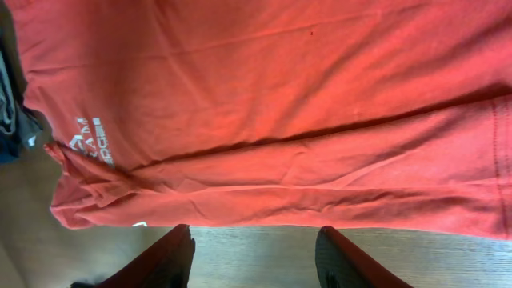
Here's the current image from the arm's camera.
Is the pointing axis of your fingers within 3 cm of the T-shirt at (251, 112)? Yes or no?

Yes.

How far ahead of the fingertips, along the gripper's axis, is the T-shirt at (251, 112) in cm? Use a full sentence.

The approach-axis offset between the TCP and the T-shirt at (251, 112) is 20.1 cm.

